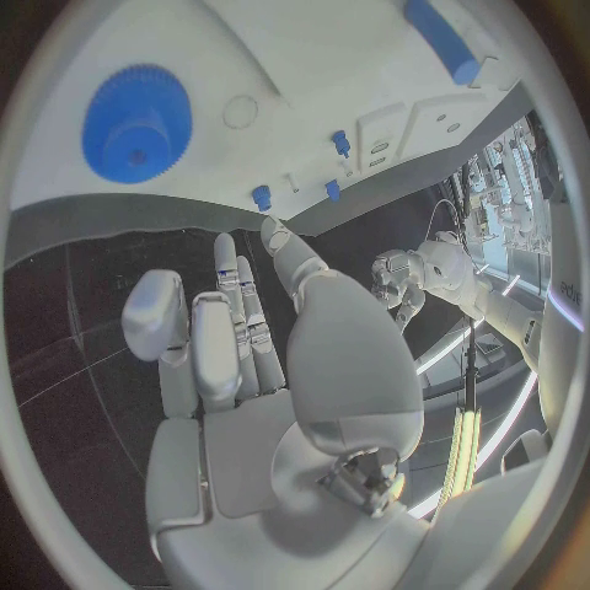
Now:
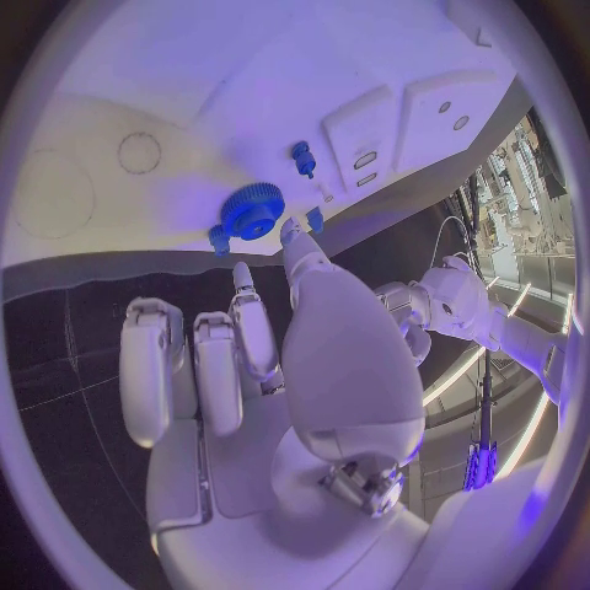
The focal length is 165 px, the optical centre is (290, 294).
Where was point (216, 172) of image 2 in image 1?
[280, 143]
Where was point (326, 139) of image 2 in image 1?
[356, 131]
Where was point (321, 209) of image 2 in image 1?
[338, 181]
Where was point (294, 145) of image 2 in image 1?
[335, 133]
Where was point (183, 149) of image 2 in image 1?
[268, 121]
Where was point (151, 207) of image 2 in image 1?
[223, 161]
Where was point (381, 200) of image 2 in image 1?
[385, 179]
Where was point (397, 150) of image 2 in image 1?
[403, 142]
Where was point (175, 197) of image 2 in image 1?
[243, 156]
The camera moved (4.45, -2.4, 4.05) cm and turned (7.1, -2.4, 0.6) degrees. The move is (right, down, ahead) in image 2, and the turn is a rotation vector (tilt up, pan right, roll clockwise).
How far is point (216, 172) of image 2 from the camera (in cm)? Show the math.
In image 1: (280, 143)
Lens distortion: too large to triangulate
Estimated depth: about 9.2 cm
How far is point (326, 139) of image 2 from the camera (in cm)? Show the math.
In image 1: (356, 131)
Lens distortion: too large to triangulate
Estimated depth: about 10.0 cm
